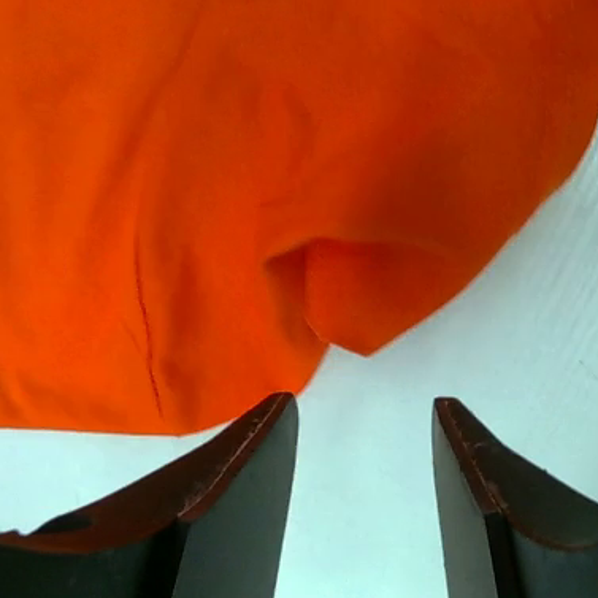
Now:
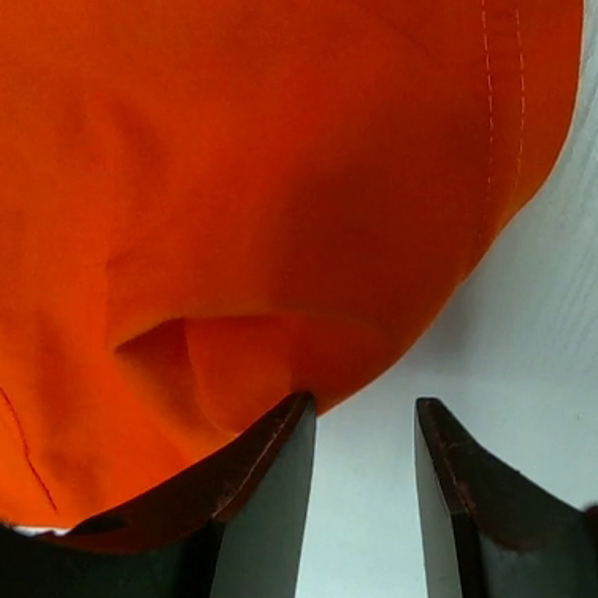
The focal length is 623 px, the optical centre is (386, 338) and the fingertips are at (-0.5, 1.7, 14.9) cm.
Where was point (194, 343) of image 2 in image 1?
[313, 267]
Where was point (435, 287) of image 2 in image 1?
[493, 240]
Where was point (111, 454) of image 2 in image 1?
[211, 371]
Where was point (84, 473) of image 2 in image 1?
[189, 384]
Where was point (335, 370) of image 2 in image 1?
[413, 296]
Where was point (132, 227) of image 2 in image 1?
[284, 181]
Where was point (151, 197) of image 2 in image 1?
[301, 161]
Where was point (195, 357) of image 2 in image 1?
[312, 278]
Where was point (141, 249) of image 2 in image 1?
[287, 197]
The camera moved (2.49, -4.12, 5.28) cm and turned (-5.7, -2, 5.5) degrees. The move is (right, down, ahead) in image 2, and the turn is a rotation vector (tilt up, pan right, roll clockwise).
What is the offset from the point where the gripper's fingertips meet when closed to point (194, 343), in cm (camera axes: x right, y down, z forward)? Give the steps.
In image 1: (313, 267)
Lens distortion: small
With the camera's turn undone = (313, 267) rotated by (5.7, 2, -5.5) degrees = (324, 210)
Shift in y = 210 - 343 = -133 px
Pixels from centre = 210 - 338 = -128 px
Depth = (focal length · move down - pixels from centre · move ahead) / shift = (623 · (-4.12) - (-128) · 5.28) / (-133) = (-2566.76 - (-675.84)) / (-133) = -1890.92 / (-133) = 14.2 cm
Right of the camera = (x - centre x) · depth / focal length = (194 - 386) · 14.2 / 623 = -4.4 cm
Down from the camera = (y - centre y) · depth / focal length = (343 - 338) · 14.2 / 623 = 0.1 cm
Offset = (right, down, depth) - fingertips = (-4.4, 0.1, 14.2) - (-0.5, 1.7, 14.9) = (-3.9, -1.6, -0.7) cm
Between the fingers? maybe
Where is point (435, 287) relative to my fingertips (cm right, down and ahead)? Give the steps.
In image 1: (493, 240)
Lens distortion: small
With the camera's turn undone = (493, 240) rotated by (5.7, 2, -5.5) degrees = (505, 163)
Shift in y = 163 - 287 = -124 px
Pixels from centre = 163 - 338 = -175 px
Depth = (focal length · move down - pixels from centre · move ahead) / shift = (623 · (-4.12) - (-175) · 5.28) / (-124) = (-2566.76 - (-924)) / (-124) = -1642.76 / (-124) = 13.2 cm
Right of the camera = (x - centre x) · depth / focal length = (435 - 386) · 13.2 / 623 = 1.0 cm
Down from the camera = (y - centre y) · depth / focal length = (287 - 338) · 13.2 / 623 = -1.1 cm
Offset = (right, down, depth) - fingertips = (1.0, -1.1, 13.2) - (-0.5, 1.7, 14.9) = (1.5, -2.8, -1.7) cm
Between the fingers? no
